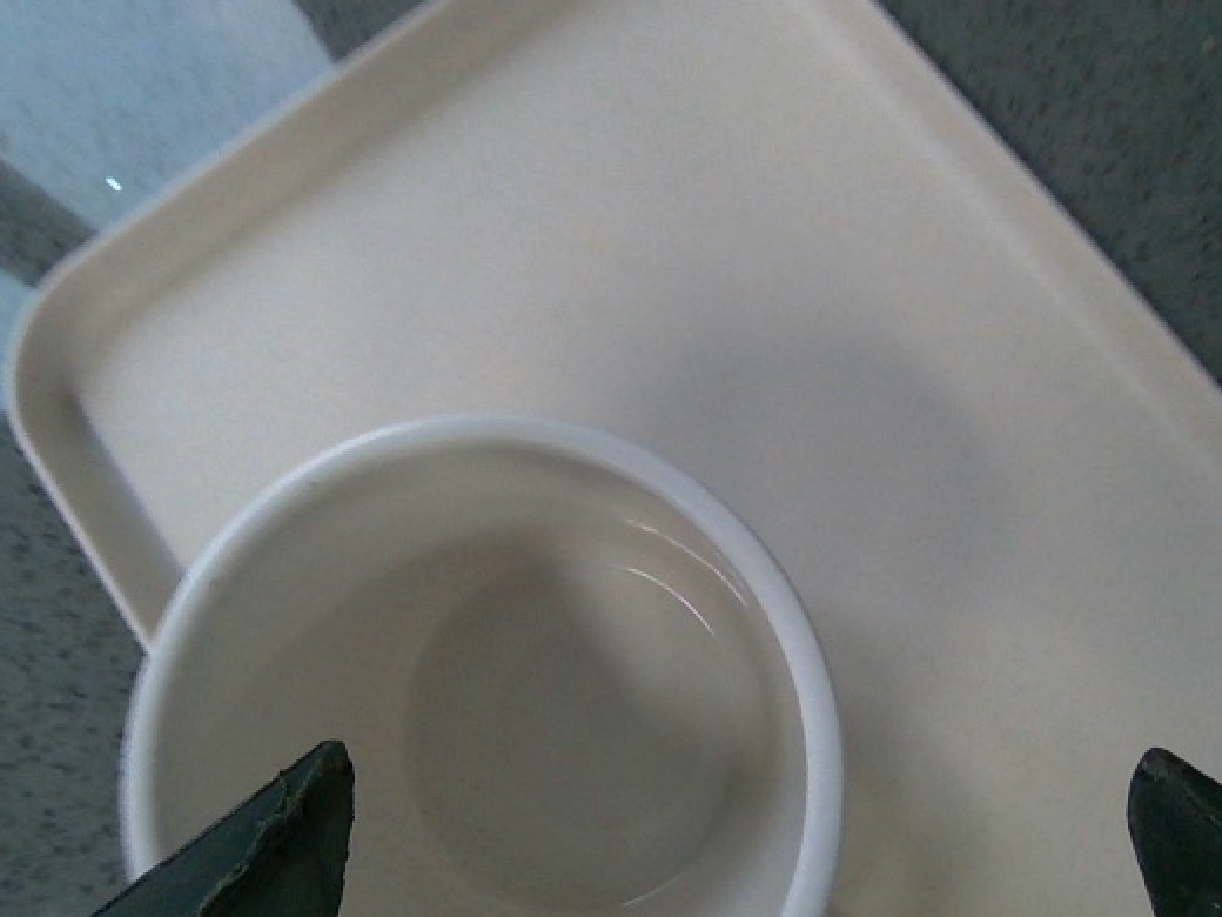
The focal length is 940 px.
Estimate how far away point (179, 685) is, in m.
0.13
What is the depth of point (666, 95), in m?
0.24
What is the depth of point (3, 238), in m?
0.24
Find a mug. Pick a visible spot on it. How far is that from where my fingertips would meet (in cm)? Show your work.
Where the fingertips would meet: pixel (739, 774), depth ~ 10.0 cm
Mug: pixel (562, 664), depth ~ 21.6 cm
Ahead = object depth - fingertip depth = 21.6 - 10.0 = 11.6 cm
Right of the fingertips ~ -3.2 cm
Down from the fingertips ~ 0.1 cm
Total distance = sqrt(ahead**2 + right**2 + down**2) = sqrt(11.6**2 + (-3.2)**2 + 0.1**2) = 12.0 cm
